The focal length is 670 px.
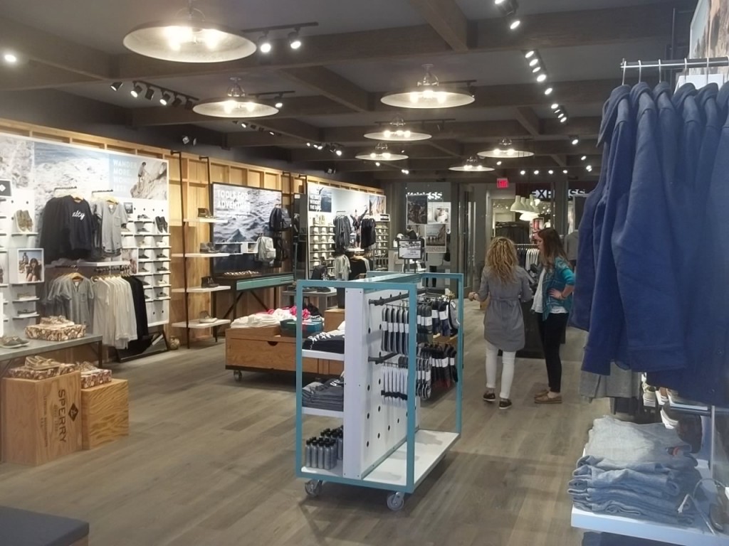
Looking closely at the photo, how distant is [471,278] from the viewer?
18047mm

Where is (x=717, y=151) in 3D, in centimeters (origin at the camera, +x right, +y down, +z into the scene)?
(79, -27, 151)

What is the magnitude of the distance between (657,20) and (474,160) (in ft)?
24.0

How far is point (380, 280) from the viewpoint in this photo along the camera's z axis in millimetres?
3949

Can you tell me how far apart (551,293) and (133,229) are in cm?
526

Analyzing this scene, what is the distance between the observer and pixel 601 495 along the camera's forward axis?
1.81 metres

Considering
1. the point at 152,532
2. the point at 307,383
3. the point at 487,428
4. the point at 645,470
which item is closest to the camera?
the point at 645,470

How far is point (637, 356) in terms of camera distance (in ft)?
5.03

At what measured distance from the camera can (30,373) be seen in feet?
15.5

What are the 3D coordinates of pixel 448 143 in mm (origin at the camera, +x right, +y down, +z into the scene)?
(1556, -2396, 12406)

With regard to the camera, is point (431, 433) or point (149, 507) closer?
point (149, 507)

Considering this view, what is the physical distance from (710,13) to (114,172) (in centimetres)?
744

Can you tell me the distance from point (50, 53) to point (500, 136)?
661 cm

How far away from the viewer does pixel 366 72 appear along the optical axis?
724cm

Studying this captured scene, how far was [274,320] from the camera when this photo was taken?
23.4 ft

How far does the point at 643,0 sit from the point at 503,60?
1897 mm

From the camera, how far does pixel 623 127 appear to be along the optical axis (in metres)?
1.65

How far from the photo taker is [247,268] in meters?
11.3

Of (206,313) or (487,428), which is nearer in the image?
(487,428)

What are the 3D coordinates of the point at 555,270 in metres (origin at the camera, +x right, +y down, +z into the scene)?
(1.74, -0.02, 6.13)

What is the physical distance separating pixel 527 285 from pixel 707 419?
12.8ft

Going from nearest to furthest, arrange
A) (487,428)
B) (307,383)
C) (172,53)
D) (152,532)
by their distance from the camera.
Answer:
(152,532), (172,53), (487,428), (307,383)

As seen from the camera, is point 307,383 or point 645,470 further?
point 307,383
